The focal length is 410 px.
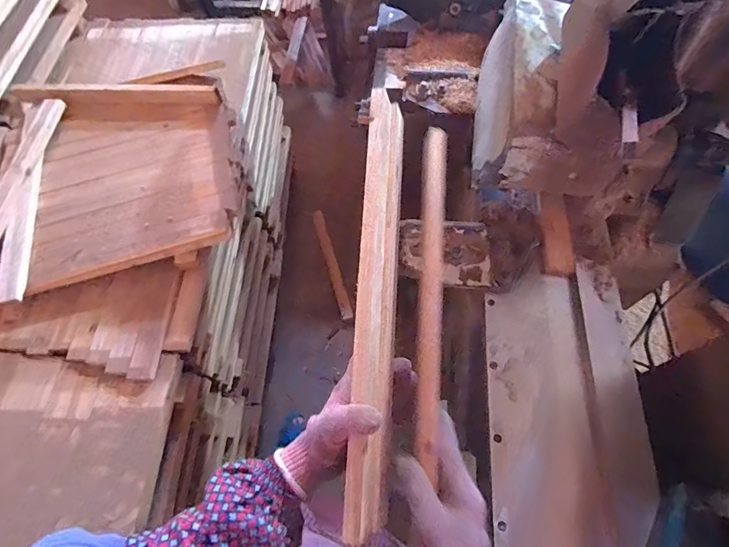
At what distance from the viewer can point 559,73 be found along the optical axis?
1.902ft

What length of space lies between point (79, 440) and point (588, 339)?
85.8 cm

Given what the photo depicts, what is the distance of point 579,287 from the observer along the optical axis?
25.72 inches

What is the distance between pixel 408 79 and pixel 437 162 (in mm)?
472

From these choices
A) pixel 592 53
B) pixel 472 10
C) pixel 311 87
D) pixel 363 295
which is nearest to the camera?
pixel 363 295

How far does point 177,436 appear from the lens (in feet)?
2.573

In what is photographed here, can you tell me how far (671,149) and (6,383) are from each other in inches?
50.19

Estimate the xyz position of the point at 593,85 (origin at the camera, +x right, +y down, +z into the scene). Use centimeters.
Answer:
(28.4, -23.4, 49.9)

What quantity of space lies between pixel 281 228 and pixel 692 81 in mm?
1166

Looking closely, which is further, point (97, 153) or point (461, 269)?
point (97, 153)

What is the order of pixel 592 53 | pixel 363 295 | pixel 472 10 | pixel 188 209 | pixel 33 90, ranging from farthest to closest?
pixel 33 90 → pixel 472 10 → pixel 188 209 → pixel 592 53 → pixel 363 295

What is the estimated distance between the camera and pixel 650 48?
506 millimetres

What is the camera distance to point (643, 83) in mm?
511

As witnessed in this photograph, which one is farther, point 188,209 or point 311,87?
point 311,87

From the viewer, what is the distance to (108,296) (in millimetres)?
826

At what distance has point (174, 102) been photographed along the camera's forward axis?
950mm

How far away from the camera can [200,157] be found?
0.872m

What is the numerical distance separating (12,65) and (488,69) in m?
1.117

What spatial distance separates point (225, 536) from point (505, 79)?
699 millimetres

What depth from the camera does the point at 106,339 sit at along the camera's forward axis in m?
0.789

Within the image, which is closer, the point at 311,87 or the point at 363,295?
the point at 363,295

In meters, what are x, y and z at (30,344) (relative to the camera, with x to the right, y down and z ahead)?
(-0.636, 0.134, 0.798)

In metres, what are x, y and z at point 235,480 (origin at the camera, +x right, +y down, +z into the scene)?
(-0.127, 0.204, 0.418)
